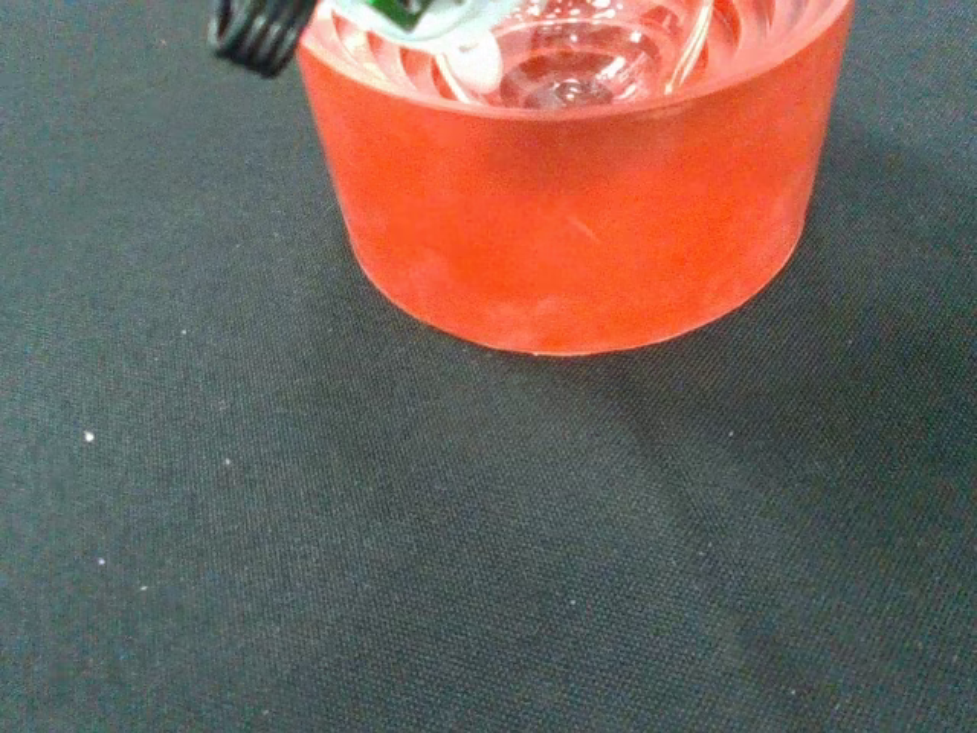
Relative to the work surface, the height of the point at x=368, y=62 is 4.0 centimeters.
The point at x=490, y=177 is 3.8 centimeters above the work surface.
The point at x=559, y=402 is 0.0 centimeters above the work surface.
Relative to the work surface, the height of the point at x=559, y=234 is 2.8 centimeters.
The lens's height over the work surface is 12.5 centimeters.
